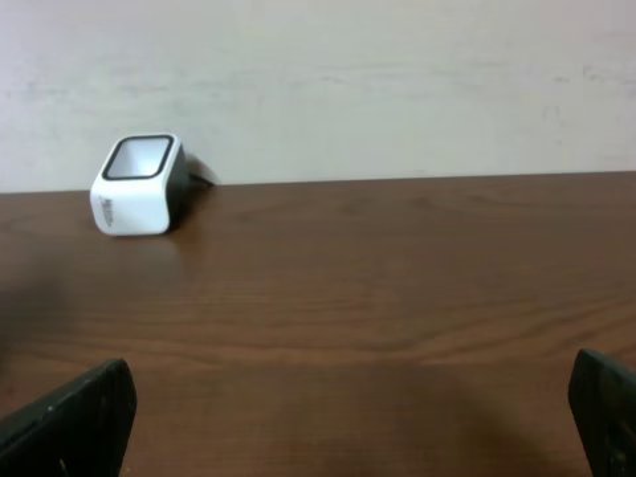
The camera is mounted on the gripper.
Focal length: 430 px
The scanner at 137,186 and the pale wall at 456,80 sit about 40.2 cm from each other.
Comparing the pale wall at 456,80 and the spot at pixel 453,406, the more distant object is the pale wall at 456,80.
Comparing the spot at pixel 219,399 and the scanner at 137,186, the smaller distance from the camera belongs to the spot at pixel 219,399.
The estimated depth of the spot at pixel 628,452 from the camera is 7.8 cm.
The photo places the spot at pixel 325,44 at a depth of 52.3 cm.
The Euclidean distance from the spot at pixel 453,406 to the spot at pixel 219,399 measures 15.9 cm.
